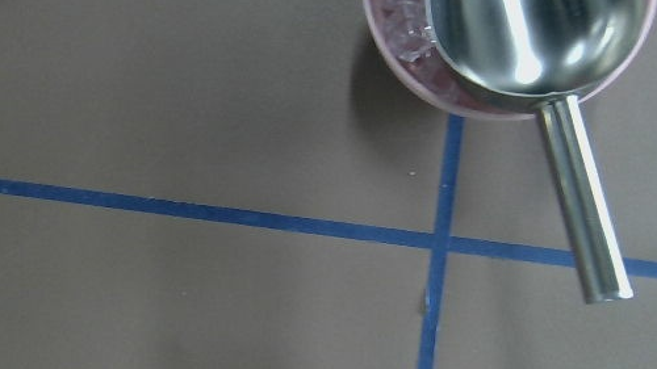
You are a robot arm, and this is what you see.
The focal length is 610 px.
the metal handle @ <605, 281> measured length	92 millimetres.
